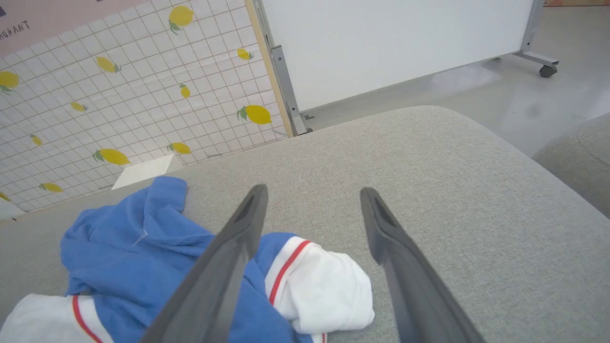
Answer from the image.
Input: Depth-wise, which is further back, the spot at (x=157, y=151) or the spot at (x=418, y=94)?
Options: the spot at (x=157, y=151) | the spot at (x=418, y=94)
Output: the spot at (x=418, y=94)
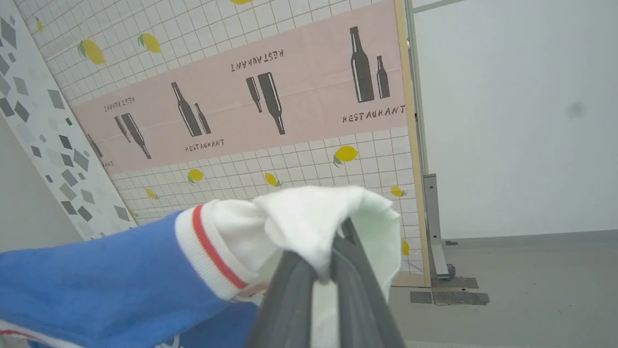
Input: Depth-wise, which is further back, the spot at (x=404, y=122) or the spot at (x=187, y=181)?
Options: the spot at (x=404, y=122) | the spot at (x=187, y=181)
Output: the spot at (x=187, y=181)
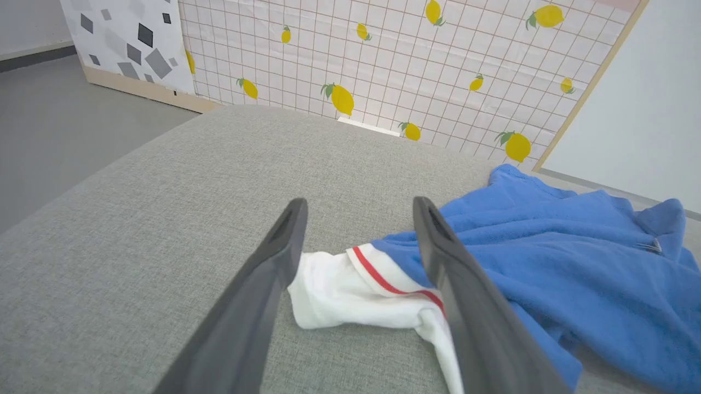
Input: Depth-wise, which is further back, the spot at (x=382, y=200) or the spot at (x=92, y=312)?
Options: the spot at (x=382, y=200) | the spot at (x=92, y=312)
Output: the spot at (x=382, y=200)
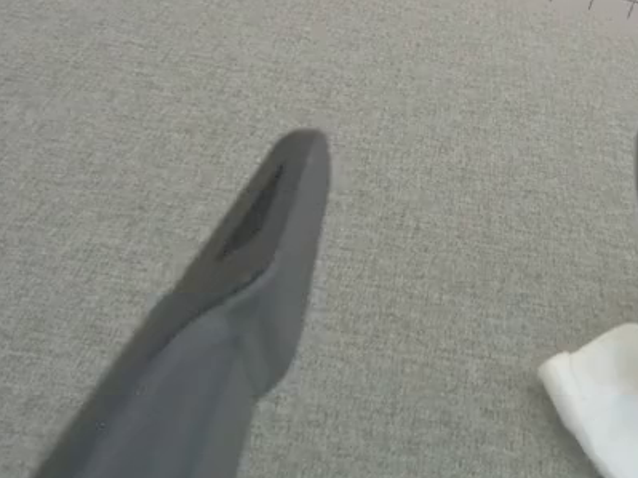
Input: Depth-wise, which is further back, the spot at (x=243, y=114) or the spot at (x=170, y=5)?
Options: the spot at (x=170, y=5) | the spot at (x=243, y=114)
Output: the spot at (x=170, y=5)
